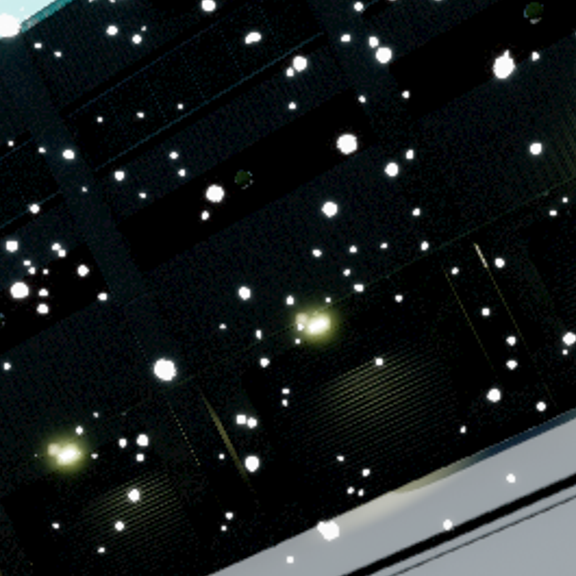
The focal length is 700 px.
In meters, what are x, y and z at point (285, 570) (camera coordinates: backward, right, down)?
(-14.46, 0.00, 6.06)

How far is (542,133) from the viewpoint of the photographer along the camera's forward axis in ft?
52.8

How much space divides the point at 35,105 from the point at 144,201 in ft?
12.3

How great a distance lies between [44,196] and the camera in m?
20.2

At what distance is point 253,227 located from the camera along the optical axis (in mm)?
18304

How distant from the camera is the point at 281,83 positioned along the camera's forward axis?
59.4 ft

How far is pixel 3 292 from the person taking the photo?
20501 mm

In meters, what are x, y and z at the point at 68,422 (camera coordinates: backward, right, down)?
(-19.91, -5.83, 3.79)

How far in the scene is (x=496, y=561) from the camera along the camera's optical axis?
941cm

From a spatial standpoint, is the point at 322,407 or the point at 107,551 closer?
the point at 322,407

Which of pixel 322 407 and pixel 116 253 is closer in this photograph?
pixel 322 407

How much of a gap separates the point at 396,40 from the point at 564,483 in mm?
11353

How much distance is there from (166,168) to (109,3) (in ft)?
14.3

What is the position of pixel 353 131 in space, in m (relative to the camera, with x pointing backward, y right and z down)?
(-17.52, 1.72, -3.75)

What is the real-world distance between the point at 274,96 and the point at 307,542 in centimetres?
1095

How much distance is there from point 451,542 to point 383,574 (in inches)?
50.6

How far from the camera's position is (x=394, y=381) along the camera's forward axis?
17462 mm

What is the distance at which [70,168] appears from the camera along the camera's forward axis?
1962 cm

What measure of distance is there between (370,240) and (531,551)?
9.65 metres

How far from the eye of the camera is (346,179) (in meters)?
17.6
